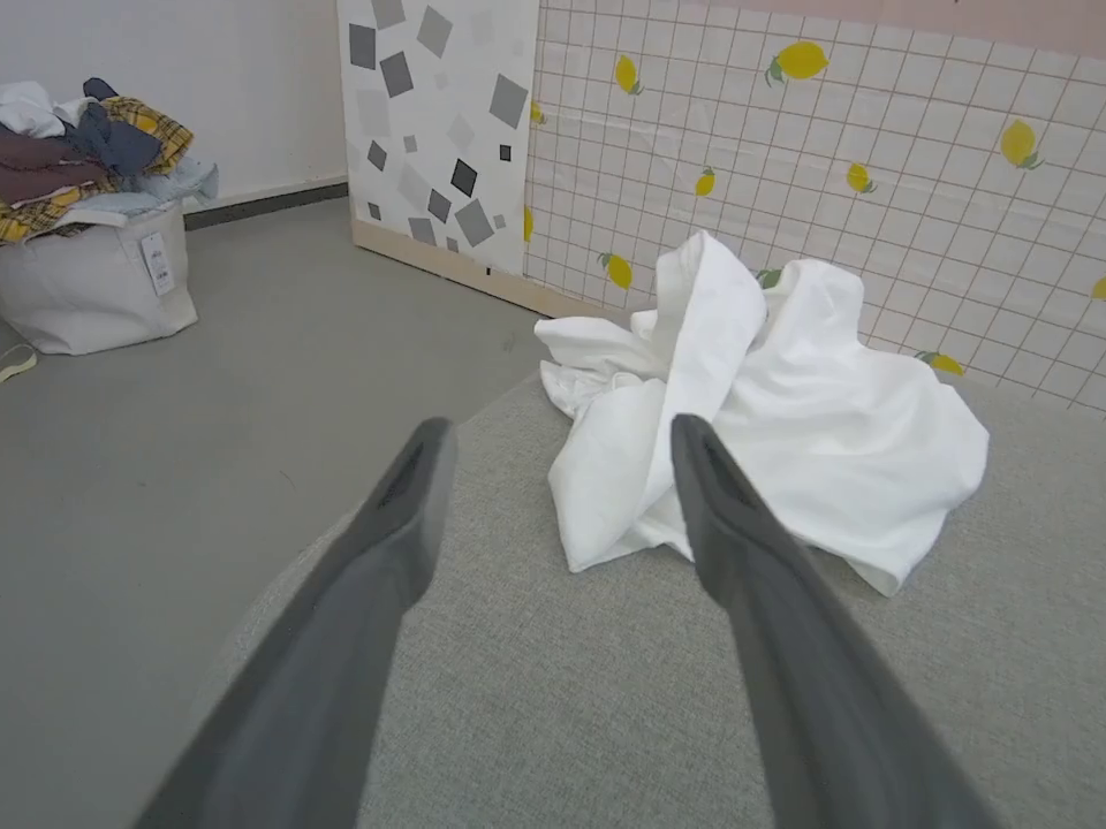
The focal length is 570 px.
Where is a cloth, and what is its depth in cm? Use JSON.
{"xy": [857, 441], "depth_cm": 27.7}
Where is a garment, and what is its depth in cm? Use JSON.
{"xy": [17, 105], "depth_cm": 86.7}
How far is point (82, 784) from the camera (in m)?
0.51
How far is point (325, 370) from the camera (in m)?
1.09
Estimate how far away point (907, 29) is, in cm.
75.1
